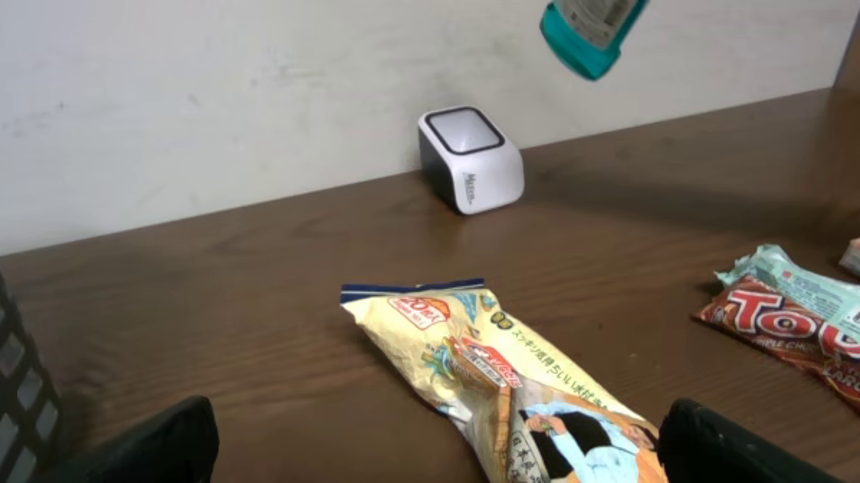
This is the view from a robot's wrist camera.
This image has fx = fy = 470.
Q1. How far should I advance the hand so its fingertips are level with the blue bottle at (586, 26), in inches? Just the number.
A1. 13.6

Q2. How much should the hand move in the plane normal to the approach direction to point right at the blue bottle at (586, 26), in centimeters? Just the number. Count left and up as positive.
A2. -12.1, 7.6

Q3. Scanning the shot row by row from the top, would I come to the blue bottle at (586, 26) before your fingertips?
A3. yes

